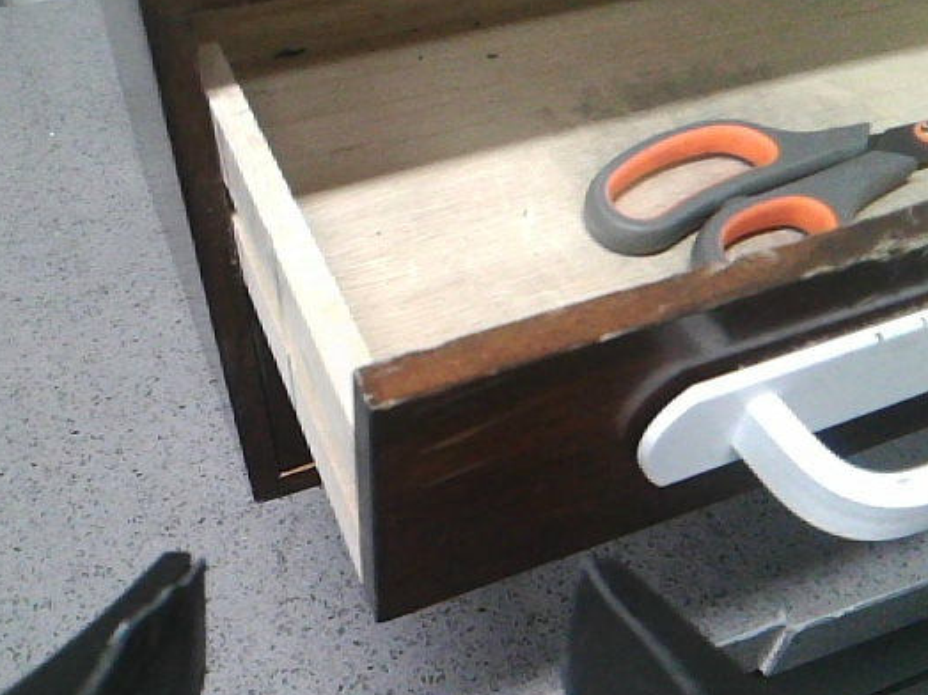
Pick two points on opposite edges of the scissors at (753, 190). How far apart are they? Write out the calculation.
Actual size ≈ 9.4 cm
Opposite edges: (587, 194), (892, 188)
Size in the image = sqrt((892 - 587)^2 + (194 - 188)^2) = 305 px
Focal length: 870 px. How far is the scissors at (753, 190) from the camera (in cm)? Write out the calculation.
Distance = focal length * actual size / size in the image = 870 * 9.4 / 305 = 26.8 cm
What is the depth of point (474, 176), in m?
0.29
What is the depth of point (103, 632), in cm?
8.8
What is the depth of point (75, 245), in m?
0.47
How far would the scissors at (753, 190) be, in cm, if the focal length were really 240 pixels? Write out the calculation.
Distance = focal length * actual size / size in the image = 240 * 9.4 / 305 = 7.4 cm
